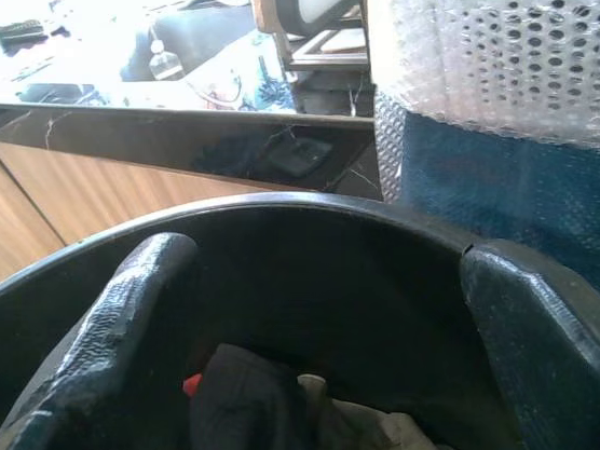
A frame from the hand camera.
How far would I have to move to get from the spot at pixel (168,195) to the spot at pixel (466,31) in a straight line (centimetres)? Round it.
About 68 cm.
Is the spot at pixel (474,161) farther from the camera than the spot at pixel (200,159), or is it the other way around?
My answer is the spot at pixel (200,159).
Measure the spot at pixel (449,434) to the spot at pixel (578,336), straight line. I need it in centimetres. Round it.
approx 20 cm
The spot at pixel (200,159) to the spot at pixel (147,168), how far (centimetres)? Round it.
Approximately 18 cm.
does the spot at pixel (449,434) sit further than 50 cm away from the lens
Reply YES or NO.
NO.
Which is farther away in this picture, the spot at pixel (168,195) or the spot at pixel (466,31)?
The spot at pixel (168,195) sits farther back.
